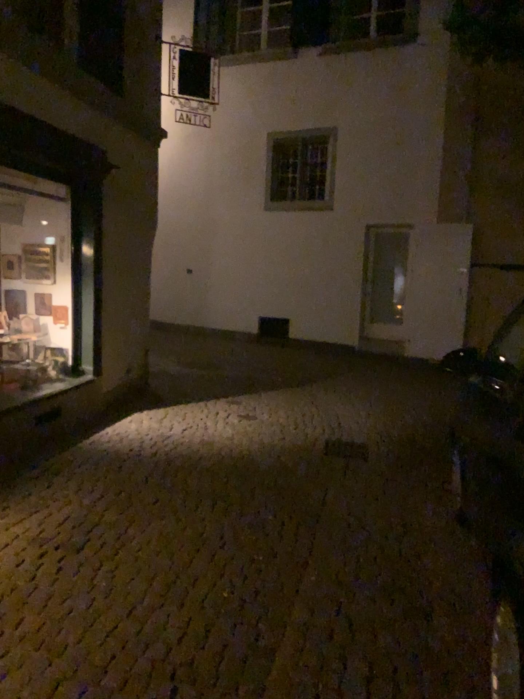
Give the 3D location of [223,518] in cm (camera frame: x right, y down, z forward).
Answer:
(-22, 106, 351)

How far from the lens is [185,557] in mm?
3014

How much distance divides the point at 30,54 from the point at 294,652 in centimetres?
418

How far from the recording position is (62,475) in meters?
3.95

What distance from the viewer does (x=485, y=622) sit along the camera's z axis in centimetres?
250

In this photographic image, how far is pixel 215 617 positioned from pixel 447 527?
1.64 metres

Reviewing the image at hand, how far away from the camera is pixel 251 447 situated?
492 cm

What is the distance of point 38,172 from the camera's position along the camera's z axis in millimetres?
4297

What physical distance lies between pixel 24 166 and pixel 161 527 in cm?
268

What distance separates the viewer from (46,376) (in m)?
4.92

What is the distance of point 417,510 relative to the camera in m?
3.76

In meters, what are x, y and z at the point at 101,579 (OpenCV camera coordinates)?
(-0.75, 1.11, 2.74)

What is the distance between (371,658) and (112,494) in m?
1.99

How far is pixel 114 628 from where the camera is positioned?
240 centimetres

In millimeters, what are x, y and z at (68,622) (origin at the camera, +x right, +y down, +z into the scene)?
(-794, 1156, 2408)

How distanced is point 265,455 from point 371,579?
1.93m

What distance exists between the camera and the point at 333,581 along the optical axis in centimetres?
288
